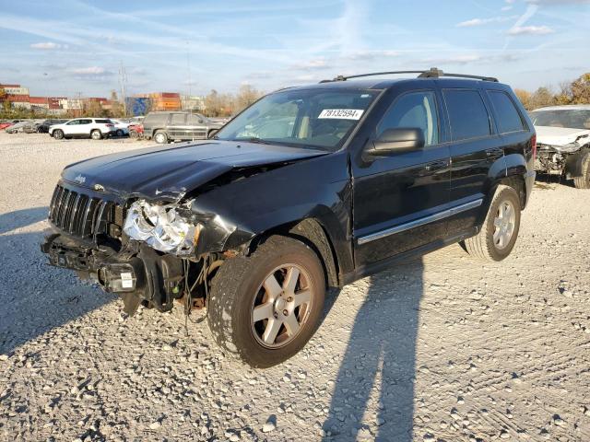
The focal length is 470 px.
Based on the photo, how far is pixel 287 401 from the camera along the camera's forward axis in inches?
112

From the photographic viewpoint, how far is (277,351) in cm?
318

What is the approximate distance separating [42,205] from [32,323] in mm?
5167

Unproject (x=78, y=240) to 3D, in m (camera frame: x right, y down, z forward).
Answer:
(-1.51, 0.14, 3.26)

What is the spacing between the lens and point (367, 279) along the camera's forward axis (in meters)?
4.76

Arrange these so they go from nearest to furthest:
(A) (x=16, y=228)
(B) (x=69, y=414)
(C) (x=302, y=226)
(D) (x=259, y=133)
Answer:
(B) (x=69, y=414) < (C) (x=302, y=226) < (D) (x=259, y=133) < (A) (x=16, y=228)

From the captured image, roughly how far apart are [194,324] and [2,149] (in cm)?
2422

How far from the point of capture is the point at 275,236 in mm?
3115

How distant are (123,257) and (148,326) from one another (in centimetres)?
107

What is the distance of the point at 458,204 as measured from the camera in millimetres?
4477

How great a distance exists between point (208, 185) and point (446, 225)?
2.55 meters

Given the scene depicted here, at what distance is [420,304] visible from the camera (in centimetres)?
421

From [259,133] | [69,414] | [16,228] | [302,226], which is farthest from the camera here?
[16,228]

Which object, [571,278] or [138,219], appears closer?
[138,219]

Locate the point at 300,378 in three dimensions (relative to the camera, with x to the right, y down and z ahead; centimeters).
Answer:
(4, 105, 309)

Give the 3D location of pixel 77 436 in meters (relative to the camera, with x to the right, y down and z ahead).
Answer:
(-1.18, 1.17, 2.53)

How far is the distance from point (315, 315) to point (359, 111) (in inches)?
64.2

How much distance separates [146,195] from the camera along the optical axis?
9.41 ft

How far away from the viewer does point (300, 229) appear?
330cm

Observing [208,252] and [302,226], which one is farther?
[302,226]

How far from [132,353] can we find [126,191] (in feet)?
3.96

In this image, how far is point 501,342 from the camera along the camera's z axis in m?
3.55

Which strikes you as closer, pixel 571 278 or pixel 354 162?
pixel 354 162
